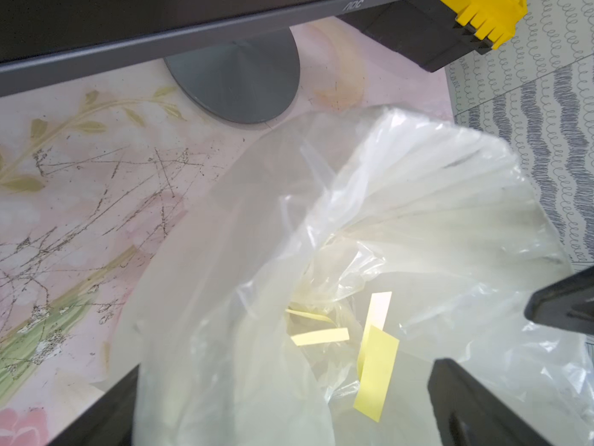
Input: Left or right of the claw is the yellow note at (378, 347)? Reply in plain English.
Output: Right, judging by the image.
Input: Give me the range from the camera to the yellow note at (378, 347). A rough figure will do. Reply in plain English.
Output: Maybe 25 centimetres.
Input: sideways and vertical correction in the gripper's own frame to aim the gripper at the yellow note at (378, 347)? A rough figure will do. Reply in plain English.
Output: Move the gripper 7 centimetres right and 12 centimetres down.
